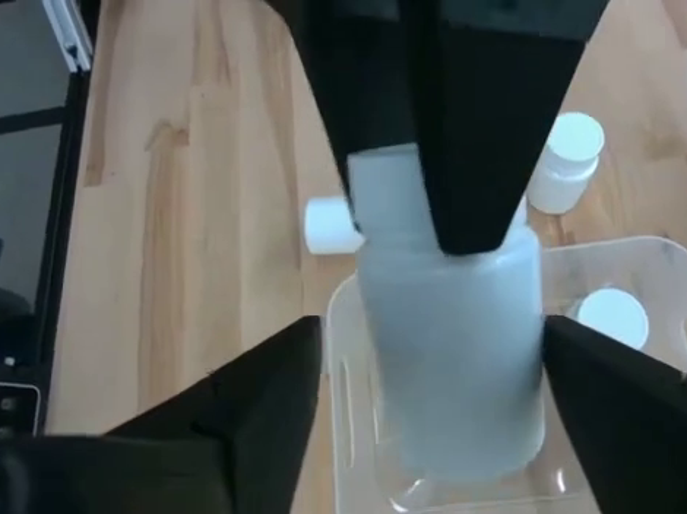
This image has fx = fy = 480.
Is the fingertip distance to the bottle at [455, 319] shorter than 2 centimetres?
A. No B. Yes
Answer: A. No
